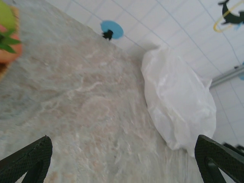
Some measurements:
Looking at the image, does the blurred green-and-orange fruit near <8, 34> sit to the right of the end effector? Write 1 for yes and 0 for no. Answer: 0
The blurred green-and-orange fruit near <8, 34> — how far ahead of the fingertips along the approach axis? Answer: approximately 5.1 inches
